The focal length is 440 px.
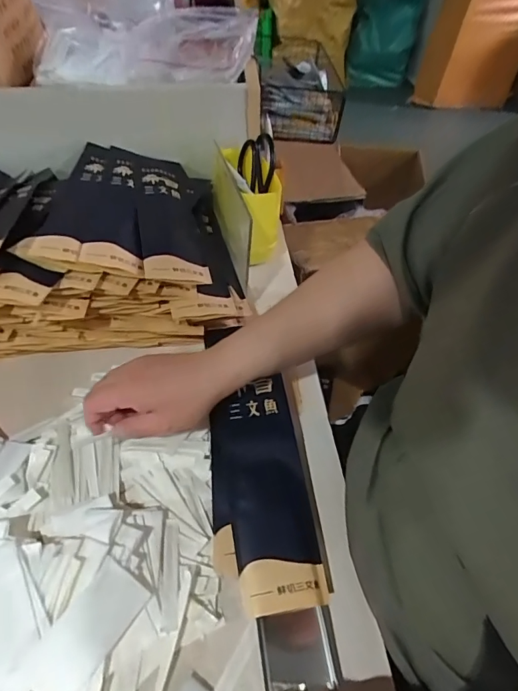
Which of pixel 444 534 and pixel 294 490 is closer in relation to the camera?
pixel 444 534

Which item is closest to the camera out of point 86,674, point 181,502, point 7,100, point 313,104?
point 86,674

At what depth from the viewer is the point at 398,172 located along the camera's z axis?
1.66 m

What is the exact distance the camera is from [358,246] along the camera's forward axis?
41.2 cm

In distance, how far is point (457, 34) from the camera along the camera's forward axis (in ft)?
6.73

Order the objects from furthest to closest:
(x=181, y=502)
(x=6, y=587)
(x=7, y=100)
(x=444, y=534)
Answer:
(x=7, y=100) > (x=181, y=502) > (x=6, y=587) > (x=444, y=534)

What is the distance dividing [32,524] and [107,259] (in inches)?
10.63

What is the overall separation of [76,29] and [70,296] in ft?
1.19

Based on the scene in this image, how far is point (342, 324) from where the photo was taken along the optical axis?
410mm

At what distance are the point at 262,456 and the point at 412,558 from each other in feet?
0.51

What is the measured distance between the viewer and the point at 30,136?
653 millimetres

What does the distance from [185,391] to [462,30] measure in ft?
8.20

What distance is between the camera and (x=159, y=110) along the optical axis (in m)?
0.64

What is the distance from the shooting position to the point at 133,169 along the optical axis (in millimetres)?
600

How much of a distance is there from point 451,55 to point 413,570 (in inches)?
99.85

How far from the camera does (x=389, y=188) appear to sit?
1646mm

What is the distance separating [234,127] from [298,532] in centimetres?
67.9

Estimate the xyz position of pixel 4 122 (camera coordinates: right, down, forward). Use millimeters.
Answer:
(-364, -320, 628)

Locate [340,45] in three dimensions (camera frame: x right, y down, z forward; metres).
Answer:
(0.423, -1.554, 2.274)

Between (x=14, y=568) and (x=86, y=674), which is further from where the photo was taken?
(x=14, y=568)

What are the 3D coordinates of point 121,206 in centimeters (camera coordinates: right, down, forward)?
(-17.5, -17.8, 55.9)

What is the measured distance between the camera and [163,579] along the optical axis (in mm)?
374

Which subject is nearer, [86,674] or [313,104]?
[86,674]
